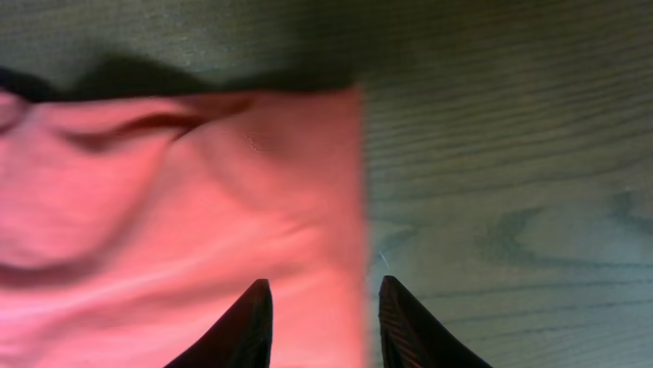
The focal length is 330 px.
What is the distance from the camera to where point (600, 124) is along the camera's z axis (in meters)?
0.187

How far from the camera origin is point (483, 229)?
200 mm

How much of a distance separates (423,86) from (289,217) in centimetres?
10.1

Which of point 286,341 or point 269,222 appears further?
point 286,341

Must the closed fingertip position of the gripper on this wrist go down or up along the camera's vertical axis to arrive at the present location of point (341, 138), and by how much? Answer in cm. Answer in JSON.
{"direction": "up", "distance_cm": 5.8}

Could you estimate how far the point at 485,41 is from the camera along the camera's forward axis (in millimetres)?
169

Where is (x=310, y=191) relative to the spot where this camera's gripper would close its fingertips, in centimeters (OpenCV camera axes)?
(-0.7, -3.0, 8.9)

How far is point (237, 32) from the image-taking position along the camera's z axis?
0.519 ft

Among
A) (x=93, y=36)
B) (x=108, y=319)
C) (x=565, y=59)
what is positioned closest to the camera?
(x=93, y=36)

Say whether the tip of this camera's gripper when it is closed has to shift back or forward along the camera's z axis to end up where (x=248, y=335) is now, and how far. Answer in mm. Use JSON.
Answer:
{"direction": "back", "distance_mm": 27}

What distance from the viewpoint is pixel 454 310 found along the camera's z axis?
21.5 centimetres

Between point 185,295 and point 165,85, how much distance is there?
0.120 metres

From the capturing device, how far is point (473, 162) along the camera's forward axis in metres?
0.187

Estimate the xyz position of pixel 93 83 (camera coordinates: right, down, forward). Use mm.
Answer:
(-112, -48, 159)

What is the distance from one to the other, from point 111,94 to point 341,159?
0.392ft

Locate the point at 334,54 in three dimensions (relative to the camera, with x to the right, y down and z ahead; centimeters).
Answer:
(0.5, -6.4, 16.5)

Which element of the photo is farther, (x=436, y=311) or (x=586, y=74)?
(x=436, y=311)

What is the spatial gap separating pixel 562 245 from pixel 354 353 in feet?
0.492

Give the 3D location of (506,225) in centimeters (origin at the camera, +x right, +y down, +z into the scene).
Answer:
(11.1, 2.6, 20.0)

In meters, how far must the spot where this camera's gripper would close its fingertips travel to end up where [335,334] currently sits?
0.133

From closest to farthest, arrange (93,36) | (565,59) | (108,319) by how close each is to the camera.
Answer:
(93,36)
(565,59)
(108,319)

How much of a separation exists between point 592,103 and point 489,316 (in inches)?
5.64

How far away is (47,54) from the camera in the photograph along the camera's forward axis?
0.154 meters

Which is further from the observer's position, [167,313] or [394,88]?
[167,313]

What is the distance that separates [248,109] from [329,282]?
0.364 feet

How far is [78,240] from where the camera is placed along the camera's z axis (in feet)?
0.591

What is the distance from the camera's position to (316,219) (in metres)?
0.188
